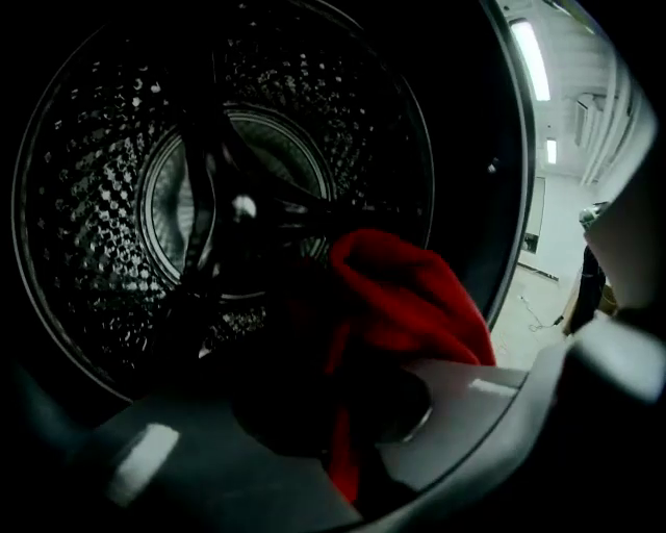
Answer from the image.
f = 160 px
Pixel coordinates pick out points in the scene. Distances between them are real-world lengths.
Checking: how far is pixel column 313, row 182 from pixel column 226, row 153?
Roughly 254 mm

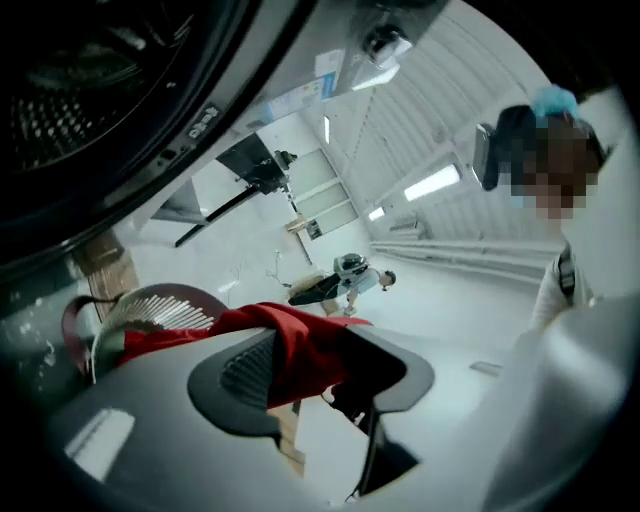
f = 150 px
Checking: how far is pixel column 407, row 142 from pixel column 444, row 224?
Roughly 1533 mm

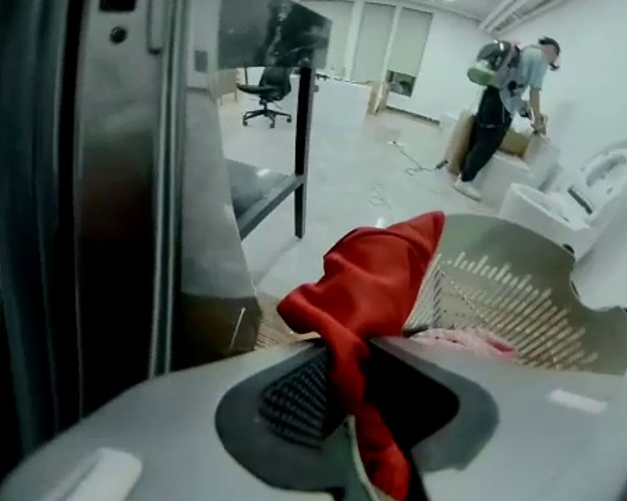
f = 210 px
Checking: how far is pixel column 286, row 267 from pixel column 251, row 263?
Roughly 151 mm

